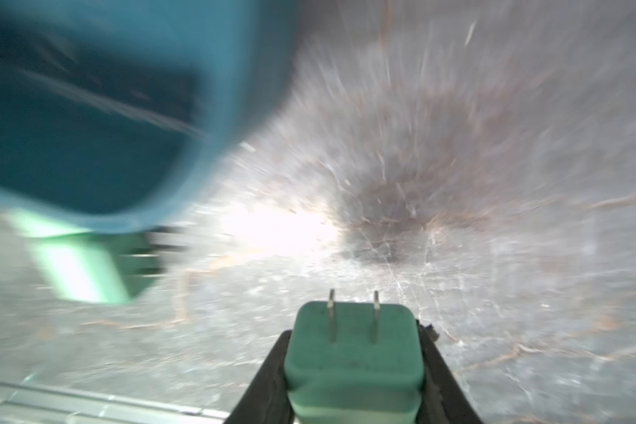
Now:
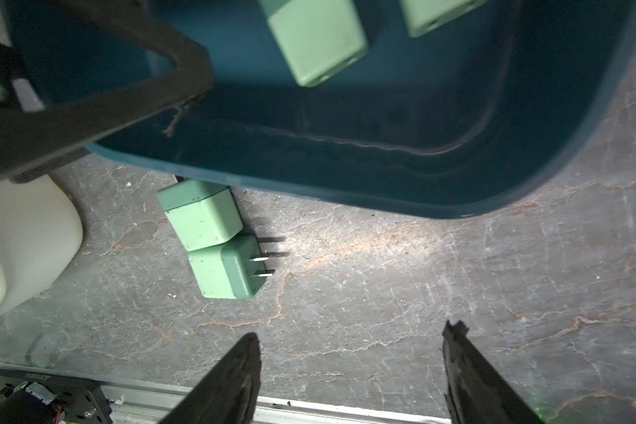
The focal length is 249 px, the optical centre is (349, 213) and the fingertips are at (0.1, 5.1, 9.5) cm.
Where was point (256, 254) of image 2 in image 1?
[137, 248]
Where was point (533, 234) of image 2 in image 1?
[482, 253]
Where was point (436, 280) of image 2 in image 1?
[367, 294]
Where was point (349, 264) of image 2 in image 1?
[264, 268]
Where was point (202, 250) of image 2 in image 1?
[59, 239]
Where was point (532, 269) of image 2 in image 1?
[476, 290]
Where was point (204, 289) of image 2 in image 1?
[66, 288]
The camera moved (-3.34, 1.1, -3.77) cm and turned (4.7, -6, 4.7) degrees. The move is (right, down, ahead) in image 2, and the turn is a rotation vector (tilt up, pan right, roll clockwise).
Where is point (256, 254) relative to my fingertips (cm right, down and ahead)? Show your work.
Same point in image 1: (137, 248)
Lens distortion: small
Without the rotation = (137, 248) rotated by (-4.7, 6, -4.7) degrees = (179, 281)
Disparity in x = 179 - 256 = -77 px
Pixels from centre = 179 - 349 = -170 px
Depth = (focal length * move right - pixels from centre * move ahead) / disparity = (249 * (-3.34) - (-170) * (-3.77)) / (-77) = (-831.66 - 640.9) / (-77) = -1472.56 / (-77) = 19.1 cm
Right of the camera ≈ -7.1 cm
Down from the camera ≈ 2.9 cm
Offset = (right, down, depth) - fingertips = (-7.1, 2.9, 19.1) - (0.1, 5.1, 9.5) = (-7.2, -2.2, 9.6) cm
Between the fingers? no
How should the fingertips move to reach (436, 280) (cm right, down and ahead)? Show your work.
Same point in image 1: (367, 294)
Lens distortion: small
Without the rotation = (367, 294) rotated by (-4.7, 6, -4.7) degrees = (402, 316)
Disparity in y = 316 - 280 = 36 px
Pixels from centre = 316 - 213 = 103 px
Depth = (focal length * move down - pixels from centre * move ahead) / disparity = (249 * 1.1 - 103 * (-3.77)) / 36 = (273.9 - (-388.31)) / 36 = 662.21 / 36 = 18.4 cm
Right of the camera ≈ 6.4 cm
Down from the camera ≈ 4.6 cm
Offset = (right, down, depth) - fingertips = (6.4, 4.6, 18.4) - (0.1, 5.1, 9.5) = (6.3, -0.5, 8.9) cm
Between the fingers? no
